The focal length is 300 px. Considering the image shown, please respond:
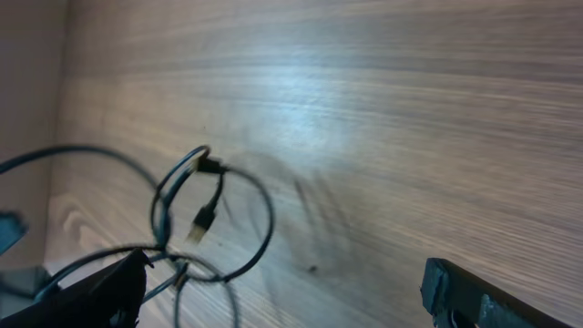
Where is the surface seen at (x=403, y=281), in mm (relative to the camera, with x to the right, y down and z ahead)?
(104, 108, 267)

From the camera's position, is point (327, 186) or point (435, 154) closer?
point (435, 154)

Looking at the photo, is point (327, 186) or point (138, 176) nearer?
point (327, 186)

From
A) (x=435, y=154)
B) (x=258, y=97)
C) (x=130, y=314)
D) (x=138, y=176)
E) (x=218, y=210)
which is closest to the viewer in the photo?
(x=130, y=314)

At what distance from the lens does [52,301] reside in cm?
6.4

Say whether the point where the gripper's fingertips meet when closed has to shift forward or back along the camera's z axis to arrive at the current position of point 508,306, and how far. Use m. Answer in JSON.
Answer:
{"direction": "back", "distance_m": 0.031}

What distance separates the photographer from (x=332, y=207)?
0.308m

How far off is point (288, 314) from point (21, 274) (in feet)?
2.809

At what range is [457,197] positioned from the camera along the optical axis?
0.243 m

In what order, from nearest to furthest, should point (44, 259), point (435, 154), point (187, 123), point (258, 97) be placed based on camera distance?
point (435, 154) → point (258, 97) → point (187, 123) → point (44, 259)

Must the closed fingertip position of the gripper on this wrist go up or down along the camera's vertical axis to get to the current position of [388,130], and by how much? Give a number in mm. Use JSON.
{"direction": "up", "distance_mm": 65}

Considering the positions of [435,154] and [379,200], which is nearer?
[435,154]

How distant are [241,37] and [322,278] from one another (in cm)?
31.1

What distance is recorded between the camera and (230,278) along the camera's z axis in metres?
0.391

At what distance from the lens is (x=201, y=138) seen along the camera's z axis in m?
0.428

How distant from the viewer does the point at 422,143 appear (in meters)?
0.260

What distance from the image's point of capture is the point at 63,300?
6.4 centimetres

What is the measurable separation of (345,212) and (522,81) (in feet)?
0.594

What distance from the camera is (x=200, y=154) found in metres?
0.418

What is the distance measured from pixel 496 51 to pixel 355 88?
0.118 metres

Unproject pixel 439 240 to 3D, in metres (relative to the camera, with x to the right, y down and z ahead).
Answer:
(0.129, 0.066, 0.251)

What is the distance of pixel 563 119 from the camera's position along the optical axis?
20.7 centimetres

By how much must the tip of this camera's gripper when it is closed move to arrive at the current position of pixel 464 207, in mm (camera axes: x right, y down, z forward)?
(144, 1, 146)

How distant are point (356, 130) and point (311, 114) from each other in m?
0.057

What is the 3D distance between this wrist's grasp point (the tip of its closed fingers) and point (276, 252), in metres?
0.264

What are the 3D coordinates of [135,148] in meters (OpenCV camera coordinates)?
(-0.276, -0.028, 0.530)

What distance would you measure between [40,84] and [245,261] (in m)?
0.716
